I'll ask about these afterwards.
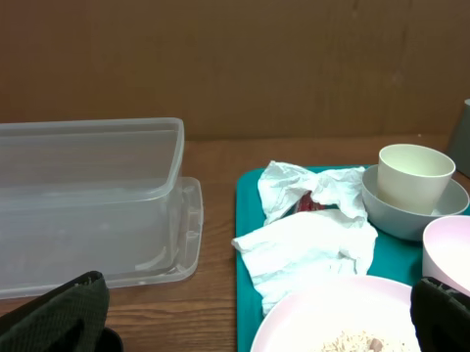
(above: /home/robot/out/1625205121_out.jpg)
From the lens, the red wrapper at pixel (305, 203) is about 15.2 in away.
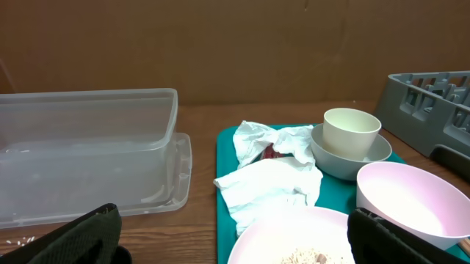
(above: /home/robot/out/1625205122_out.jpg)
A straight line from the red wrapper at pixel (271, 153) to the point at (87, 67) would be 18.3 in long.
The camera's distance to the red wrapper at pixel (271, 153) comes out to 15.4 in.
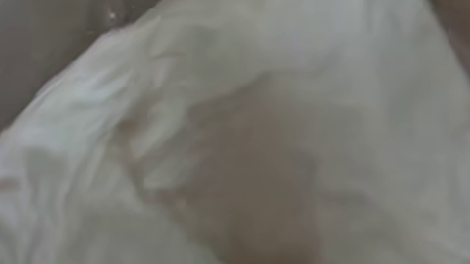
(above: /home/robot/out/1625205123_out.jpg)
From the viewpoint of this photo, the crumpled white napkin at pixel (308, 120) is 4.3 in away.
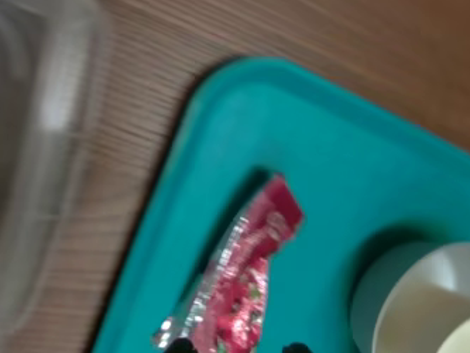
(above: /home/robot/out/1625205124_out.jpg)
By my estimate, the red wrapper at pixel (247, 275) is 10.9 in from the camera.
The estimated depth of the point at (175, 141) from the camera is 10.1 in.
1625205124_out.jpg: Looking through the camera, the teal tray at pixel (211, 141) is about 10.8 in away.
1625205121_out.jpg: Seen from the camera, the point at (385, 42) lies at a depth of 21.2 in.
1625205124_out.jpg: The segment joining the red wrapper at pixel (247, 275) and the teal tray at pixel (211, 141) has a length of 3.3 in.
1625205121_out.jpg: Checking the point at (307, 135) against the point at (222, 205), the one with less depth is the point at (222, 205).
